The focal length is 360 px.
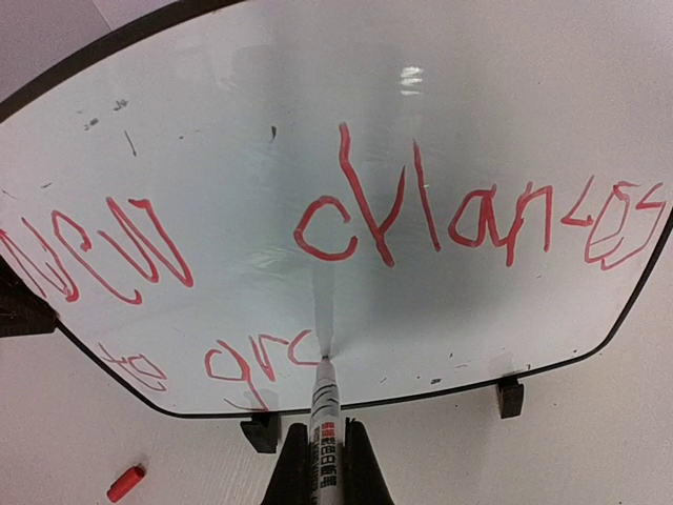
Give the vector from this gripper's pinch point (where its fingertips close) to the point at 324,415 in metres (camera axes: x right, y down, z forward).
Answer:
(-0.004, -0.008, -0.001)

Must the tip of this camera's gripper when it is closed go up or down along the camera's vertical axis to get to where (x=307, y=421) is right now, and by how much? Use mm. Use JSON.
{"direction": "down", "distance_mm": 57}

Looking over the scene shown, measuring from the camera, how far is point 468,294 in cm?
13.5

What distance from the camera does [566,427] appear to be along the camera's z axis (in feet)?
0.61

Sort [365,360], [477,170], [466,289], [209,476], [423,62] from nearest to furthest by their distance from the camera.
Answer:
[423,62]
[477,170]
[466,289]
[365,360]
[209,476]

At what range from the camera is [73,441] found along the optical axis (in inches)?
9.59

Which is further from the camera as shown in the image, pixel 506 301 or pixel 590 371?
pixel 590 371

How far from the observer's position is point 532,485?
17.6cm

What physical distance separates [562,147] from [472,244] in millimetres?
44

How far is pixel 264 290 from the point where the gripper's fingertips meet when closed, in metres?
0.06

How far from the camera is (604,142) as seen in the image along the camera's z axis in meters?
0.09

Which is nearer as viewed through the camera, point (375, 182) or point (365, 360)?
point (375, 182)

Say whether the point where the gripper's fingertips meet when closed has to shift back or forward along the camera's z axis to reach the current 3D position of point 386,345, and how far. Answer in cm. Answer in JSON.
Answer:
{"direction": "forward", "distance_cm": 6.4}

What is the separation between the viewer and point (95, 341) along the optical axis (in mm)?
157

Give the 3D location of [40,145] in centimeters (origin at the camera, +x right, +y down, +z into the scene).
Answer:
(-9.0, -3.5, 8.5)

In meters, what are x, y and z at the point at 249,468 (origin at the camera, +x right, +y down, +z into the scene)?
(-0.055, 0.146, 0.216)

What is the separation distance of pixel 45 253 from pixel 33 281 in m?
0.03

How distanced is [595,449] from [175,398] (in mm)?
278

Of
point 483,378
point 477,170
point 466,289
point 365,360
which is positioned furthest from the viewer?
point 483,378

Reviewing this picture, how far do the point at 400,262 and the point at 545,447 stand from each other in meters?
0.18

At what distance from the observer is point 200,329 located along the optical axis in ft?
0.49

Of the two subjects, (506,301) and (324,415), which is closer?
(324,415)

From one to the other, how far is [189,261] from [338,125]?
70 millimetres

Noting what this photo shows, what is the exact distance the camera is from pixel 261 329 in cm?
14.8

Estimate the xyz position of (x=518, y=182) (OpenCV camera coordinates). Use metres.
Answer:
(0.058, -0.023, 0.099)

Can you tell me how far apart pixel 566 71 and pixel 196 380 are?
0.21 m

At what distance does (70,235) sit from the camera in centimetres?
11.0
